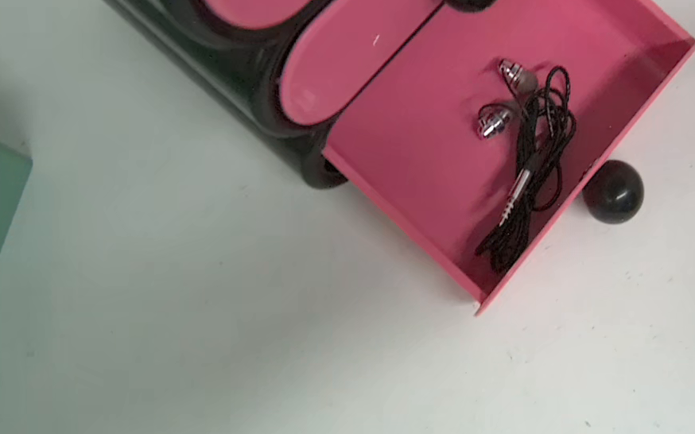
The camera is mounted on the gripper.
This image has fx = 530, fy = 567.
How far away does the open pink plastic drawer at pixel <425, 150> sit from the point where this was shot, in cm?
approx. 28.9cm
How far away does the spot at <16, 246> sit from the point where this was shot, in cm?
approx. 33.3cm
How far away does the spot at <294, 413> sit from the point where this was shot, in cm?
approx. 27.6cm
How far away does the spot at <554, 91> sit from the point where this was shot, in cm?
approx. 27.5cm
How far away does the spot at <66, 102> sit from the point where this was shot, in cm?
approx. 35.2cm
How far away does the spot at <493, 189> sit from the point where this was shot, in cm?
approx. 27.7cm
